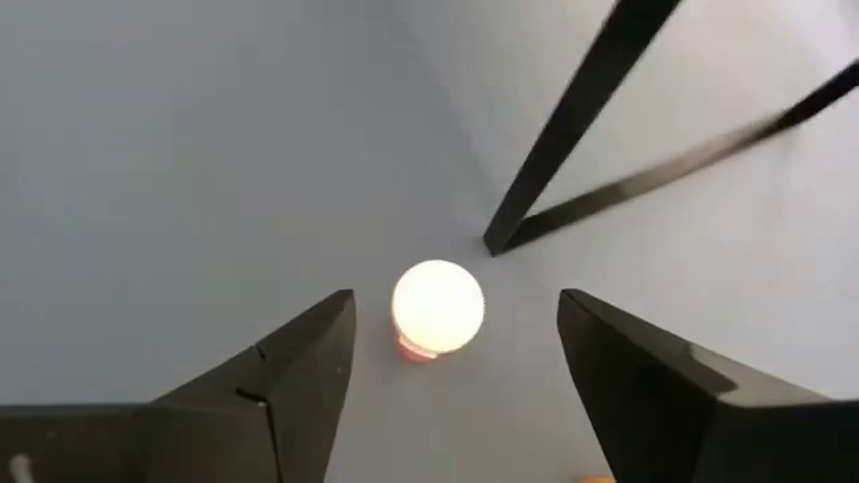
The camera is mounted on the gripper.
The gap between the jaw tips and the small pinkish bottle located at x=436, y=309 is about 10 millimeters.
